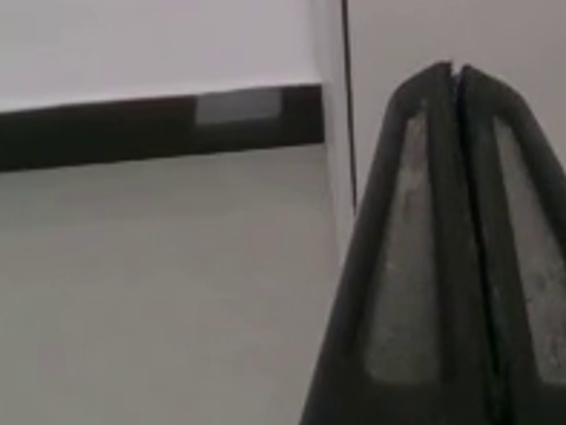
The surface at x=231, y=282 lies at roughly 92.8 cm from the camera.
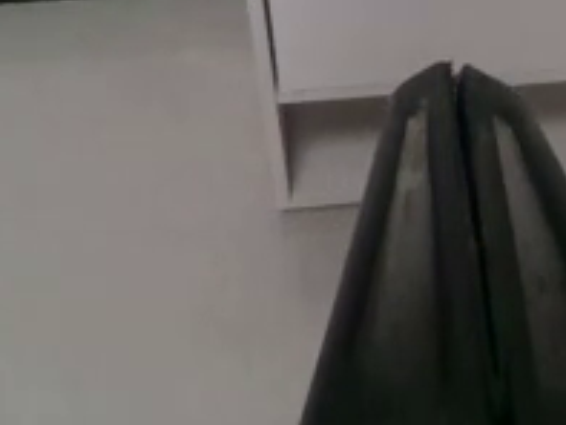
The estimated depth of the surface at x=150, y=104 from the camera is 86.8 cm.
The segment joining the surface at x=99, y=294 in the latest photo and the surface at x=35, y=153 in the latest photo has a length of 15.3 cm.
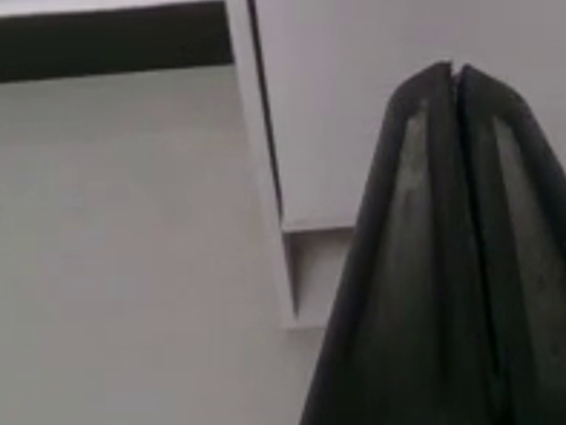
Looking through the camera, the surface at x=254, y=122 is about 50.3 cm away.
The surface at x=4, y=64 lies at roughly 85.3 cm from the camera.
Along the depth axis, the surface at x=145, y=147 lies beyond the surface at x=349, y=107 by 31.8 cm.
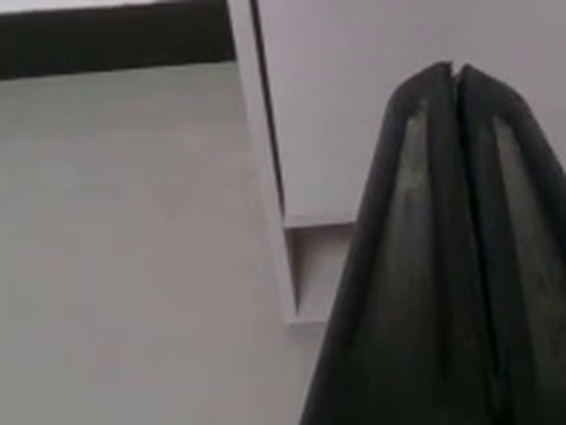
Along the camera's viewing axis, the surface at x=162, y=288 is 76.3 cm out.
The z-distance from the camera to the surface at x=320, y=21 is 45.7 cm.
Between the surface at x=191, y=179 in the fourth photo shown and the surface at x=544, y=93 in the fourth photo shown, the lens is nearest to the surface at x=544, y=93 in the fourth photo shown.
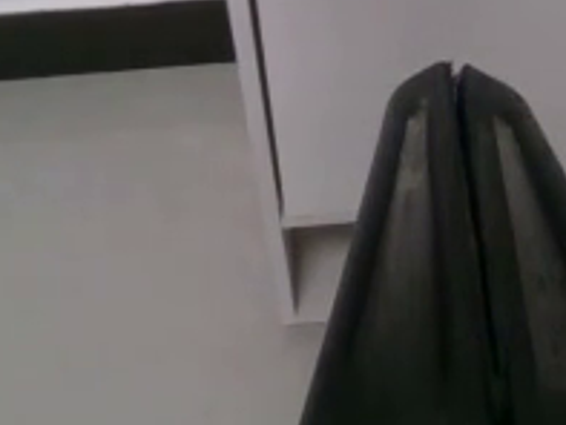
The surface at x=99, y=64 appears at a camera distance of 86.3 cm.
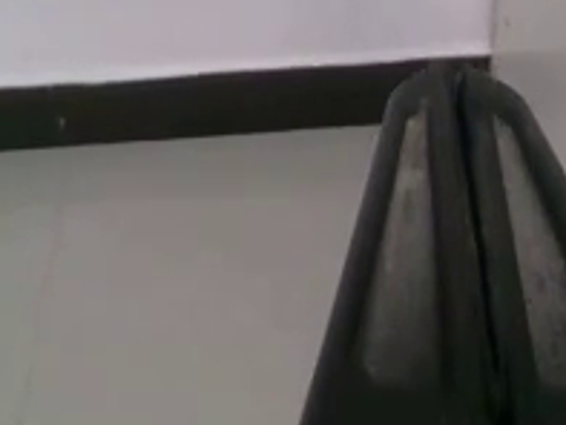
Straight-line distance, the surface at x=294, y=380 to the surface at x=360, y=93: 30.1 cm.
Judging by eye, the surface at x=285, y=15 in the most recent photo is 86.5 cm from the camera.
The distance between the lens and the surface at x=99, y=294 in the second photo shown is 78.3 cm.
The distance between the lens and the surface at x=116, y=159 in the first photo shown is 104.7 cm.
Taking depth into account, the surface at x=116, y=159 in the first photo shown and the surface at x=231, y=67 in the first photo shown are 16.7 cm apart.
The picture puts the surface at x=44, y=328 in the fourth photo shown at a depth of 75.5 cm.
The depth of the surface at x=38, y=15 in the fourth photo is 81.6 cm.
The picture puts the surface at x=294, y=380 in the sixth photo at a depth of 77.6 cm.
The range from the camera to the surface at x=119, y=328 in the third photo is 75.0 cm.
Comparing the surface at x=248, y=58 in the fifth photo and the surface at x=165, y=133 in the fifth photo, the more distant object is the surface at x=165, y=133 in the fifth photo.
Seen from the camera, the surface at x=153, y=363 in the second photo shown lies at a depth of 75.0 cm.
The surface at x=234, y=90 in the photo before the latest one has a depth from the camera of 84.9 cm.
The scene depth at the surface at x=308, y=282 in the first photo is 91.9 cm.
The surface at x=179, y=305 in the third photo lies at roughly 75.5 cm from the camera.
